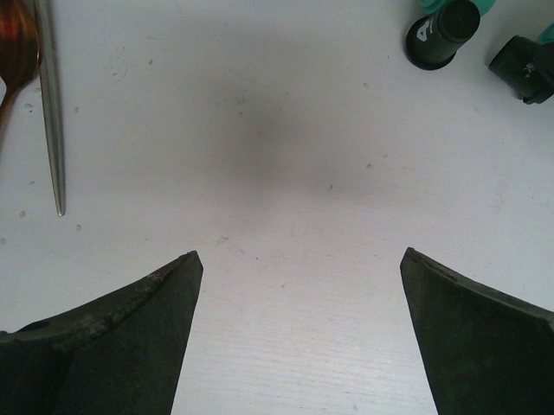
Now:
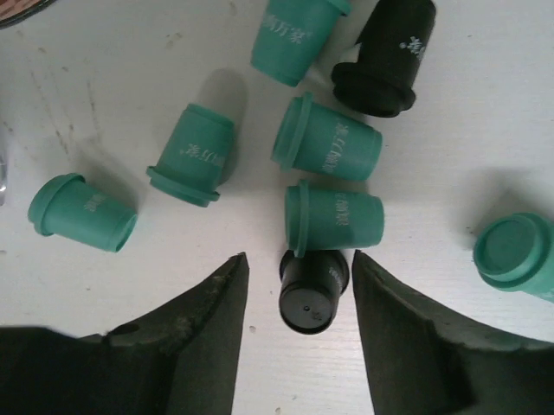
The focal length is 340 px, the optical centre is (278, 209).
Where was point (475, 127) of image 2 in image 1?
out of view
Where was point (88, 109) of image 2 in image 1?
out of view
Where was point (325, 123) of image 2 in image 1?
out of view
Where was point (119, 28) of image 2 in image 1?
out of view
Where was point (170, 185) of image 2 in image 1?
out of view
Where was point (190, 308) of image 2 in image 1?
on the gripper
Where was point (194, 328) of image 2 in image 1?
on the gripper
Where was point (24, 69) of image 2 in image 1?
out of view
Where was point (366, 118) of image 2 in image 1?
out of view
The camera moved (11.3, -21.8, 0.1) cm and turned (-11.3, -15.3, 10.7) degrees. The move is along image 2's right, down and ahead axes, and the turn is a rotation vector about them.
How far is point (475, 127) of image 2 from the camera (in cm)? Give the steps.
Same point in image 1: out of view, so can't triangulate
Estimated depth ≈ 15.2 cm
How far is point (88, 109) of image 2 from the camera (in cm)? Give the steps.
Same point in image 1: out of view, so can't triangulate
Estimated depth ≈ 18.0 cm
